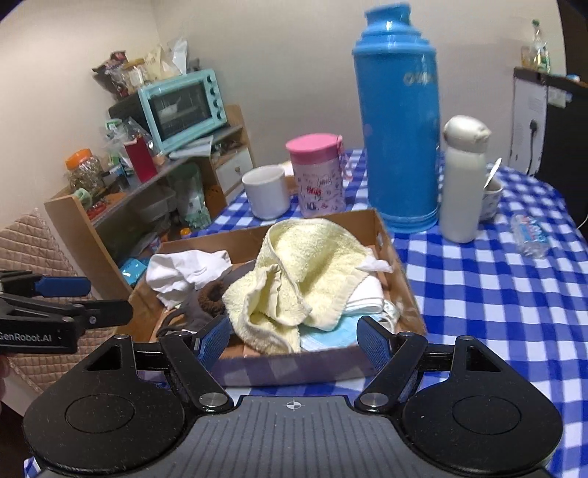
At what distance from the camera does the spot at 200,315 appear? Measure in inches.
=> 12.0 inches
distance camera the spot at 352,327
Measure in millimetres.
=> 281 millimetres
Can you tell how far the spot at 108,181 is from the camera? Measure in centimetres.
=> 80.2 centimetres
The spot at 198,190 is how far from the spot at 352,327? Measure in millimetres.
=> 1023 millimetres
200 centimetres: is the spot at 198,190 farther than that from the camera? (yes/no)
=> no
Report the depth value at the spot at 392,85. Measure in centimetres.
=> 29.1 centimetres
